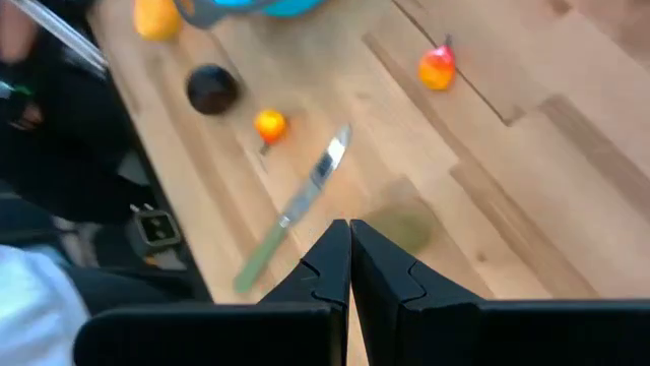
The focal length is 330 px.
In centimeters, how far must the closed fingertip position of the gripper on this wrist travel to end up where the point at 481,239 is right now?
20.0

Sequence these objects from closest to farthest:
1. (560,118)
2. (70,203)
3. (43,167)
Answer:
(560,118)
(43,167)
(70,203)

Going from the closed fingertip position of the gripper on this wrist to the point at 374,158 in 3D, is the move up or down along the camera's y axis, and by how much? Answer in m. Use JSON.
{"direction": "up", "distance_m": 0.041}

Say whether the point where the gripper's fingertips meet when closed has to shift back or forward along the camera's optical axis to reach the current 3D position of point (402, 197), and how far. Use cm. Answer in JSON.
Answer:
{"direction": "forward", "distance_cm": 19.0}

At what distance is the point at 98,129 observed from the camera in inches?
46.63

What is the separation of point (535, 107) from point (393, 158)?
118 mm

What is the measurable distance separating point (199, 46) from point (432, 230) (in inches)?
14.42

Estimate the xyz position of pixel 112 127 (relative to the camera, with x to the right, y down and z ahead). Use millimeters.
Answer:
(-780, -201, 1213)

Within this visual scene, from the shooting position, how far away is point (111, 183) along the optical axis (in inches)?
50.70

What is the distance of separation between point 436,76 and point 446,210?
0.11 meters

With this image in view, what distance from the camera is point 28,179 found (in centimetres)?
109.5

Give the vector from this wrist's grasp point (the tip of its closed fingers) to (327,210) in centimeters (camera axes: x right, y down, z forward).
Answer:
(-0.6, 1.0, 22.4)

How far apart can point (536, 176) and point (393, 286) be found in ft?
0.80

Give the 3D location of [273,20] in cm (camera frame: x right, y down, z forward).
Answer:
(-5.7, -18.4, 37.6)

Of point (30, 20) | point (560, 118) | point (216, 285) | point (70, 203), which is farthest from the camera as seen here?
point (70, 203)

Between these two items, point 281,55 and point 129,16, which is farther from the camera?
point 129,16

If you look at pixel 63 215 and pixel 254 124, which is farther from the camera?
pixel 63 215

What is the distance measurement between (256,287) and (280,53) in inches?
10.31

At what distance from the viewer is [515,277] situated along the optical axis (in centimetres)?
25.6

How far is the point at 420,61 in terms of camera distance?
29.7cm

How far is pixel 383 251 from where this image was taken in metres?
0.08

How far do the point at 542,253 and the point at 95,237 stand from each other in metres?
2.26

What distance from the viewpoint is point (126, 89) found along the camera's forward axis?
19.69 inches

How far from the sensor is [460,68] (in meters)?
0.28

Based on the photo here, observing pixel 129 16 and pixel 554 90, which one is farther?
pixel 129 16

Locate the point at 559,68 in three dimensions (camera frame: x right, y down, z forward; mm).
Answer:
(179, -86, 248)

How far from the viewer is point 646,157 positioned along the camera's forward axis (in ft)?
0.73
